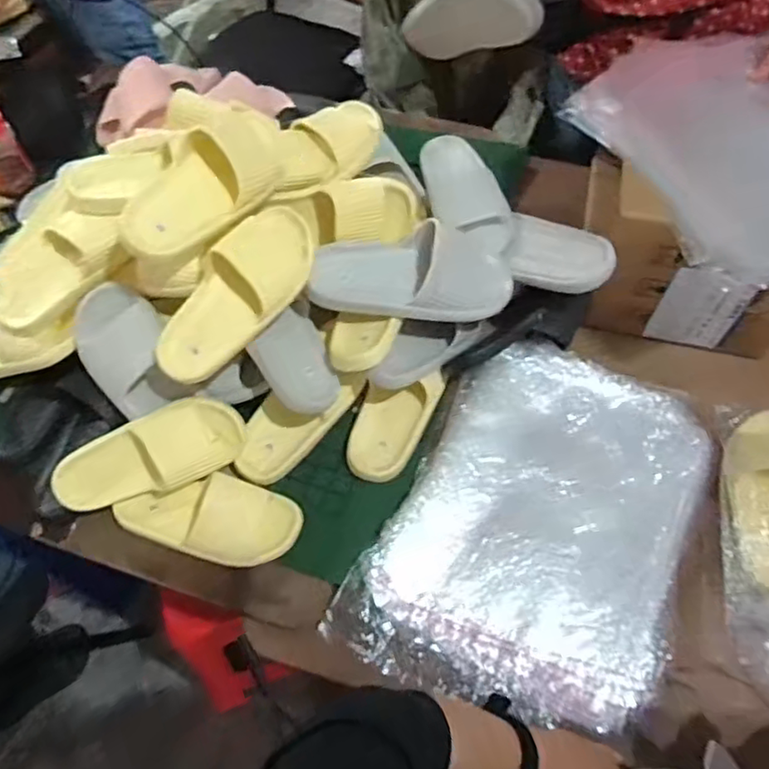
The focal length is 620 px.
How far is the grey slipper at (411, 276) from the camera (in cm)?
83.9
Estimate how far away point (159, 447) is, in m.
0.783
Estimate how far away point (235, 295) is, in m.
0.715
